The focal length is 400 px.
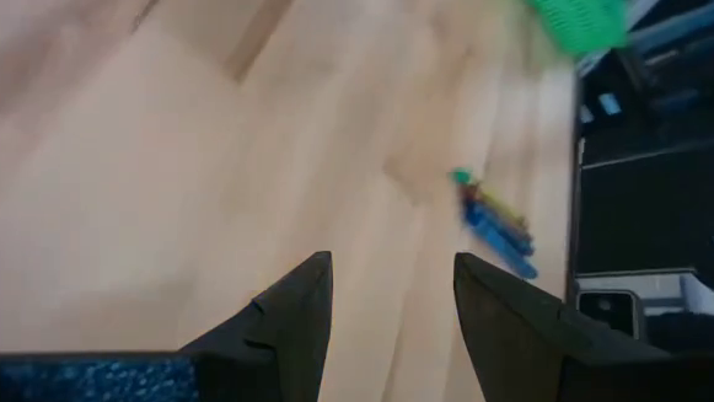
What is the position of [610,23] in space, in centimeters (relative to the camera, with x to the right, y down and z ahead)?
(26.9, -18.8, 41.8)

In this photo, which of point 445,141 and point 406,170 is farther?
point 445,141

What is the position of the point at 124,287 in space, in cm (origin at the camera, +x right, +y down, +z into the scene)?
(-7.9, 2.9, 13.4)

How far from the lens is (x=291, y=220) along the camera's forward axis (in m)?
0.182

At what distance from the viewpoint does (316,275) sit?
8.8 cm

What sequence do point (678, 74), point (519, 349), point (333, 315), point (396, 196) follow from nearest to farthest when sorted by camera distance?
point (519, 349)
point (333, 315)
point (396, 196)
point (678, 74)

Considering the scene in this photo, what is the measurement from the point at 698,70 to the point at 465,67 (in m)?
0.544

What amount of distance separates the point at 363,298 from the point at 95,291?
115 millimetres

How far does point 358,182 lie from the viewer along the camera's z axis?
0.698 ft

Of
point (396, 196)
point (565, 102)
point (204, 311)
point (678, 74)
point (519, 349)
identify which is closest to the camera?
point (519, 349)

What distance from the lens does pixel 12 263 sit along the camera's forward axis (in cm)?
11.7

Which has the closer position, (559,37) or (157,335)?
(157,335)

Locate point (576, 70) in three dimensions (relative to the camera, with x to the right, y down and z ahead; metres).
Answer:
(0.271, -0.160, 0.485)

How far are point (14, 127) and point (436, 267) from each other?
0.205m

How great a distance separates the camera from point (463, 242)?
0.868 feet

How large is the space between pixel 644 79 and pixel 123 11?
744 millimetres

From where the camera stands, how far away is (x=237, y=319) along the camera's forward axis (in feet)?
0.225

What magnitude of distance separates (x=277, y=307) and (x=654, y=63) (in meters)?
0.798

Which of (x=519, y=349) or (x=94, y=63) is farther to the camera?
(x=94, y=63)

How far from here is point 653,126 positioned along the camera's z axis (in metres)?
0.661

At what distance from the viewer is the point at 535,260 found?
1.063ft

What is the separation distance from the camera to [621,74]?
594 mm

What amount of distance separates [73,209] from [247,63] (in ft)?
0.312
